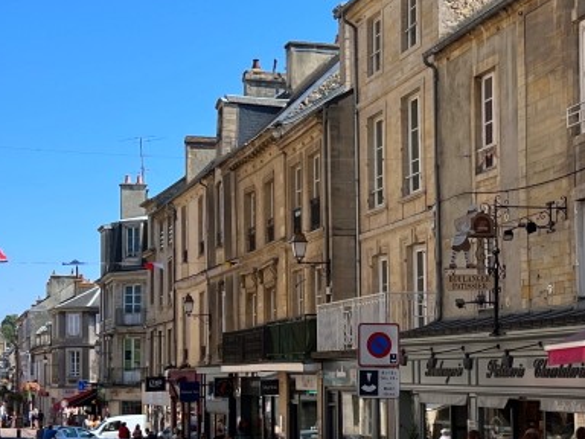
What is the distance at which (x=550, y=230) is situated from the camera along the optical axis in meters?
17.1

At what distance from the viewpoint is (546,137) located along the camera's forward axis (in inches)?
683

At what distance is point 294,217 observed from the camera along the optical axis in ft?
96.1

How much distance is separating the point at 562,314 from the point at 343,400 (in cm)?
1055

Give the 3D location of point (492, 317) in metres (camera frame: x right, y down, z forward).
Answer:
(3.15, 1.54, 18.48)

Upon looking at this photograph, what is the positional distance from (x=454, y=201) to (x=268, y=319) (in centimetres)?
1240

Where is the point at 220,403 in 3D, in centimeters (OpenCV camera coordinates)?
(-217, 559, 3647)

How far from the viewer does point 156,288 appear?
49.3m

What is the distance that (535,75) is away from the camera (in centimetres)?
1768

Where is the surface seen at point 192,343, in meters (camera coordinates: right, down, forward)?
(-3.38, 4.27, 41.33)

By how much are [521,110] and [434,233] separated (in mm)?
3662

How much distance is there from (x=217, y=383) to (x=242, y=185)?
6.83 m

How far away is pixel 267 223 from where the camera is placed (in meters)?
32.0

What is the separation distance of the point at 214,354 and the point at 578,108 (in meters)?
23.0

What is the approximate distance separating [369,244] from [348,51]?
455cm

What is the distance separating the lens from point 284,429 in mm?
29758

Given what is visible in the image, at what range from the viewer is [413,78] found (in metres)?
22.2

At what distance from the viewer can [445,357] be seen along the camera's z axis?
1952cm
